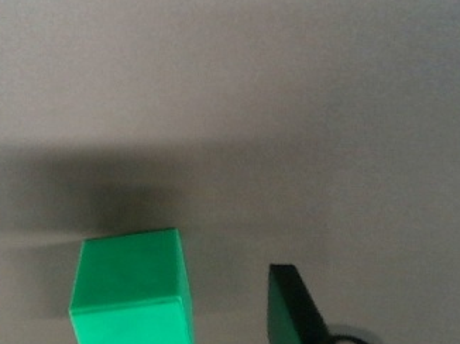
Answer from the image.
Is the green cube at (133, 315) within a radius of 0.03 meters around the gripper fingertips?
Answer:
yes
